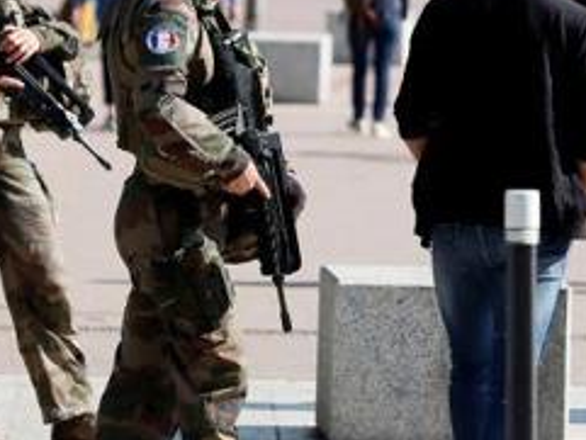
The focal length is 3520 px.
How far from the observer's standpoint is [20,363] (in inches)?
506

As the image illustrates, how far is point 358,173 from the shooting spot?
2119cm

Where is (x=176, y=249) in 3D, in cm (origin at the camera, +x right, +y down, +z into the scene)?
(-29, 7, 872)

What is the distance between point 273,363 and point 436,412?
2.22m

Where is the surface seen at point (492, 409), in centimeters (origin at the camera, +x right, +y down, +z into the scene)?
(50, 48, 891)

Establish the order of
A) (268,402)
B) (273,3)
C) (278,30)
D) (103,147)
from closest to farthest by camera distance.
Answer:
(268,402)
(103,147)
(278,30)
(273,3)

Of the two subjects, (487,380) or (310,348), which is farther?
(310,348)

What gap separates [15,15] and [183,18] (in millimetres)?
2126

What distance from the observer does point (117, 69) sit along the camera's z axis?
8732 millimetres

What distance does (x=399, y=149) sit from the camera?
2277cm

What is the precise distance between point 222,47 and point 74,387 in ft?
7.48

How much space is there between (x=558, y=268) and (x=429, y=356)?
201cm

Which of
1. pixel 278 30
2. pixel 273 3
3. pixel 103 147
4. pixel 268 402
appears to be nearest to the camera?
pixel 268 402

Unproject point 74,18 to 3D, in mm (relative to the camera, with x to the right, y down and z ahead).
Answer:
(-1918, -1771, 30975)

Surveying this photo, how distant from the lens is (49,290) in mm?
10735

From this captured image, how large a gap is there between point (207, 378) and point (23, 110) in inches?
79.2

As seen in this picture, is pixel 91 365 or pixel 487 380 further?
pixel 91 365

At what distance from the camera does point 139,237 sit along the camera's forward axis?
876cm

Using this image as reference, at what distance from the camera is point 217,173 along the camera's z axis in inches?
336

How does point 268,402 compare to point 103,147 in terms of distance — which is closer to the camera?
point 268,402

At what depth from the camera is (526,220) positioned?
7.29m

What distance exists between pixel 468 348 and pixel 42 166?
12.4 metres

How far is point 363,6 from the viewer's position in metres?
23.3
